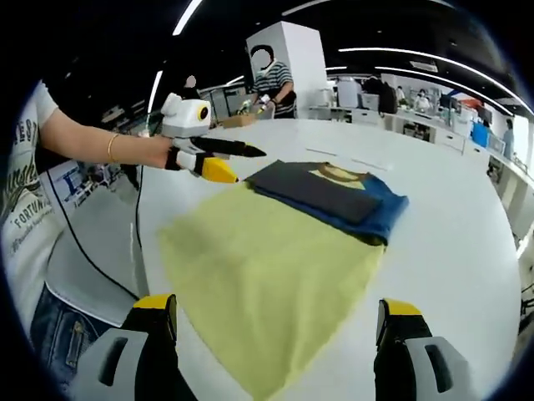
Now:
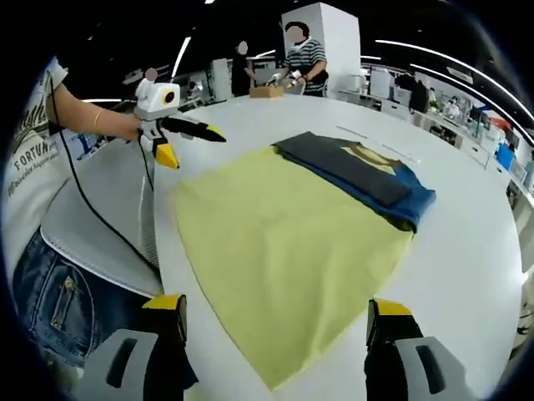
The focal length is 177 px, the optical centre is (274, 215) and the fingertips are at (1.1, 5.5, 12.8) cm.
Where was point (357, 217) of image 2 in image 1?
[327, 241]
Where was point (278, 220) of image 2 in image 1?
[253, 257]
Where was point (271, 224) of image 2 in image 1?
[247, 260]
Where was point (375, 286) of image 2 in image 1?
[347, 306]
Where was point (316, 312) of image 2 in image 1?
[292, 336]
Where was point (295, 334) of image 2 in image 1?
[275, 357]
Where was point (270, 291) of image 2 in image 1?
[250, 322]
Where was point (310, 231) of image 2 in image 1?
[283, 263]
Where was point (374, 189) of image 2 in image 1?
[342, 209]
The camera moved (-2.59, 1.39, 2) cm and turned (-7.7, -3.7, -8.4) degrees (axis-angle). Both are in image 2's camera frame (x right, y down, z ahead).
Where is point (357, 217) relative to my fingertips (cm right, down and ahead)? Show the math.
Same point in image 1: (327, 241)
Lens distortion: too large to triangulate
Depth by eye ≈ 21.3 cm
Right of the camera ≈ 10.9 cm
Down from the camera ≈ 0.3 cm
From the fingertips = (right, down, depth) - fingertips = (10.9, 0.3, 21.3) - (1.1, 5.5, 12.8) = (9.8, -5.2, 8.5) cm
Would the fingertips close on that exact spot? no
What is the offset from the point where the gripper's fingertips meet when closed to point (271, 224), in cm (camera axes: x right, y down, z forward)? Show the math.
Same point in image 1: (247, 260)
Lens distortion: too large to triangulate
Depth by eye ≈ 22.2 cm
Right of the camera = (x - centre x) × depth / focal length = (271 - 274) × 22.2 / 177 = -0.4 cm
Down from the camera = (y - centre y) × depth / focal length = (224 - 215) × 22.2 / 177 = 1.1 cm
From the fingertips = (right, down, depth) - fingertips = (-0.4, 1.1, 22.2) - (1.1, 5.5, 12.8) = (-1.5, -4.4, 9.4) cm
Would the fingertips close on that exact spot? no
